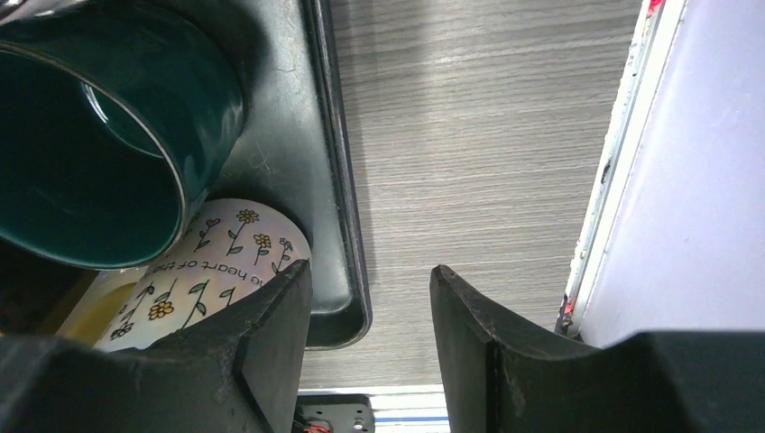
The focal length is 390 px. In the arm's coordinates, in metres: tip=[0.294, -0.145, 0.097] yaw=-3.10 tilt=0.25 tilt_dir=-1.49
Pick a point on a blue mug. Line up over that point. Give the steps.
Blue mug: at (86, 126)
Spot straight below the gripper: (373, 162)
Error right in the image ≈ -0.134 m
Error up in the image ≈ 0.033 m
Image right, in the arm's axes = (cos(yaw), sin(yaw)) = (cos(-3.10), sin(-3.10)) = (-0.999, -0.042)
Image up, in the arm's axes = (-sin(yaw), cos(yaw)) = (0.042, -0.999)
Move = error right × image right + error up × image up = -0.134 × (-0.999, -0.042) + 0.033 × (0.042, -0.999) = (0.135, -0.027) m
Target = tip + move = (0.294, -0.145) + (0.135, -0.027) = (0.429, -0.172) m
Distance to move = √(0.135² + (-0.027)²) = 0.138 m
Lined up before the move (within 0.02 m)? 0.138 ≥ 0.02, so no
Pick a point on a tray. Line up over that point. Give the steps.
Tray: at (288, 171)
Spot straight below the gripper: (373, 162)
Error right in the image ≈ -0.049 m
Error up in the image ≈ -0.007 m
Image right, in the arm's axes = (cos(yaw), sin(yaw)) = (cos(-3.10), sin(-3.10)) = (-0.999, -0.042)
Image up, in the arm's axes = (-sin(yaw), cos(yaw)) = (0.042, -0.999)
Move = error right × image right + error up × image up = -0.049 × (-0.999, -0.042) + (-0.007) × (0.042, -0.999) = (0.049, 0.009) m
Target = tip + move = (0.294, -0.145) + (0.049, 0.009) = (0.343, -0.136) m
Distance to move = √(0.049² + 0.009²) = 0.050 m
Lined up before the move (within 0.02 m)? 0.050 ≥ 0.02, so no
